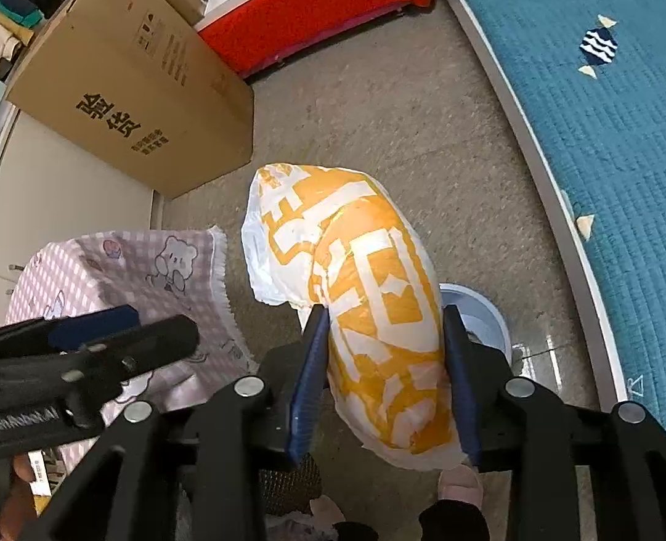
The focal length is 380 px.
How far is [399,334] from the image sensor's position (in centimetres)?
10.1

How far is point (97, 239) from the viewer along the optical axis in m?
0.470

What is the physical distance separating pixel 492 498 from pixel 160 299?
0.820m

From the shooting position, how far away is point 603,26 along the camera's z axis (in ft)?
1.426

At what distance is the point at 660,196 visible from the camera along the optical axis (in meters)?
0.361

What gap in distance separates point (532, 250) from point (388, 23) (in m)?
0.987

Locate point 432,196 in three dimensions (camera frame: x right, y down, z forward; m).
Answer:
(0.263, -0.194, 0.970)

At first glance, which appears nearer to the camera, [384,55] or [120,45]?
[120,45]

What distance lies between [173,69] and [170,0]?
0.320m

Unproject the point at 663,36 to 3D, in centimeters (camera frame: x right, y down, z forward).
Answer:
(57.1, -39.6, 37.5)

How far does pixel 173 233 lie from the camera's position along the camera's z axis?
0.588 meters

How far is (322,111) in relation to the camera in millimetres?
1210

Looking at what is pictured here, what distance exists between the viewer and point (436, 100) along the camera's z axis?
102.9 centimetres

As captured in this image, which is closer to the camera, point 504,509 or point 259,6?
point 504,509

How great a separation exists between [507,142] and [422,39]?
52.3 centimetres

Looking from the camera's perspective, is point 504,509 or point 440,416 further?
point 504,509

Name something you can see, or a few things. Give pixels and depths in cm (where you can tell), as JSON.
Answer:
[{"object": "bin", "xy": [476, 315]}, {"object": "orange-and-white plastic bag", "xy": [364, 296], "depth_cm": 10.6}]

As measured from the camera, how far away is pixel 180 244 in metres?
0.601
